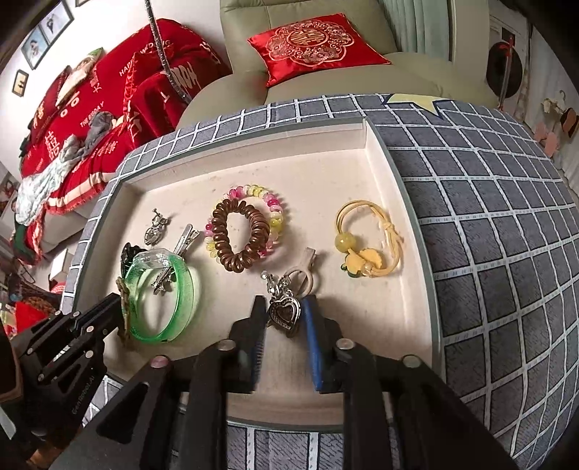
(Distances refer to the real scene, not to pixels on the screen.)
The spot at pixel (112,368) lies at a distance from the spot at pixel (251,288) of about 0.163 m.
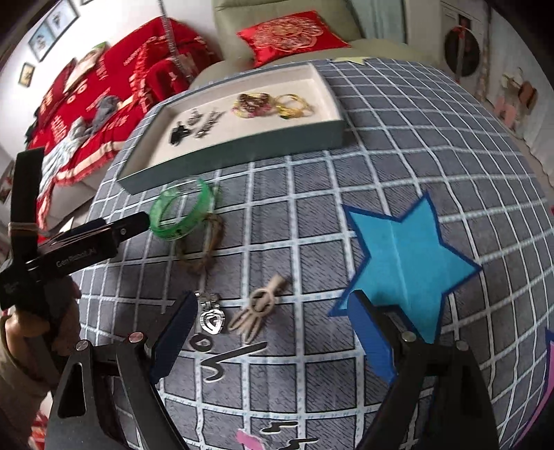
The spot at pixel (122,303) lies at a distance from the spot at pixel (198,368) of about 0.116 m.
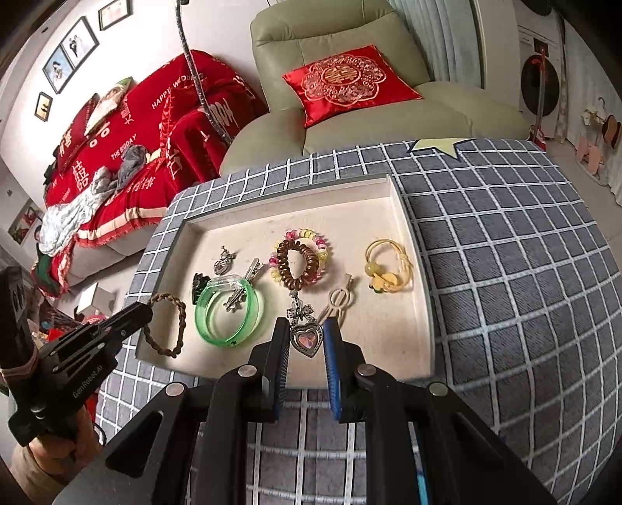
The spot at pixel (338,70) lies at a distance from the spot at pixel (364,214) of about 0.748 m.
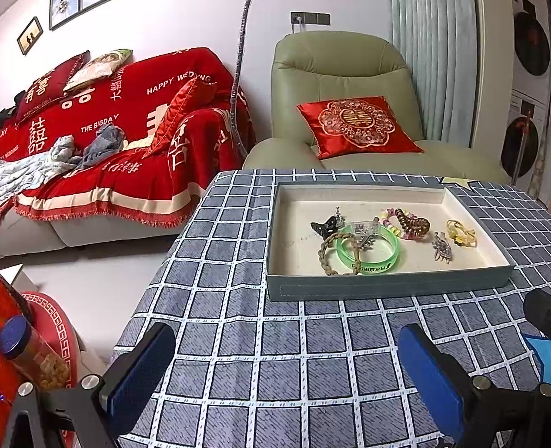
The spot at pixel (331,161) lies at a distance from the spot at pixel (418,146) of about 0.433 m.
